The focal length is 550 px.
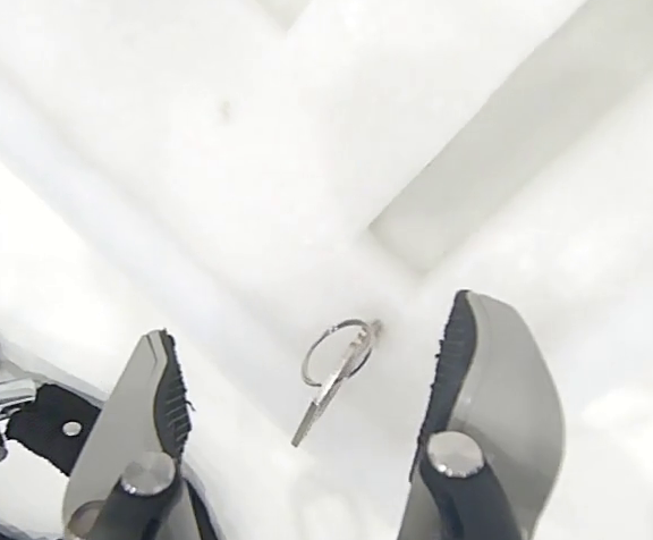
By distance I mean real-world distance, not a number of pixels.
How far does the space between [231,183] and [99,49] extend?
50 millimetres

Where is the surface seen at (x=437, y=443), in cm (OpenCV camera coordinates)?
(1.8, 2.9, 8.8)

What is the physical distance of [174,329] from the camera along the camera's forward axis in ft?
0.705

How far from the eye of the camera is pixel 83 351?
0.771ft

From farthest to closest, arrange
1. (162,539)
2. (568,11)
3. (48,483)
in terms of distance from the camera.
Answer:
(48,483) → (568,11) → (162,539)

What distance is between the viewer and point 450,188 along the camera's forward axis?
14.1 cm

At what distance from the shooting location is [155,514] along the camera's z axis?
0.078m

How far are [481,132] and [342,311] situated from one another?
2.27 inches

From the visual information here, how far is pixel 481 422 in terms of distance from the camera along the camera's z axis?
0.302 ft

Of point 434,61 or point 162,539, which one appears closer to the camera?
point 162,539

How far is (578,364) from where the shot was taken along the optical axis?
13.8 centimetres

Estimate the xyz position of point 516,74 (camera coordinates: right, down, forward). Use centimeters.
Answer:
(4.3, -4.4, 13.0)

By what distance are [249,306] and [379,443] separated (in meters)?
0.087

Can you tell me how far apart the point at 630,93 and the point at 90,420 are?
0.753 ft

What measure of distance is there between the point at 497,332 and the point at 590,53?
7.0cm

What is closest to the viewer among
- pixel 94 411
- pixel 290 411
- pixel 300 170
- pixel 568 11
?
pixel 568 11

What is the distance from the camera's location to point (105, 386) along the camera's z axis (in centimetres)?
23.8

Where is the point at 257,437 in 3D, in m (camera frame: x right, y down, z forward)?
(-0.031, 0.072, 0.223)

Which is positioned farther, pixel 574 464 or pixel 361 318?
pixel 574 464

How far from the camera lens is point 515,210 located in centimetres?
13.8

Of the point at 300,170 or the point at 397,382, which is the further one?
the point at 397,382

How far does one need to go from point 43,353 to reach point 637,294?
0.238 metres

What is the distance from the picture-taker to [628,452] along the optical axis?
17.9 cm
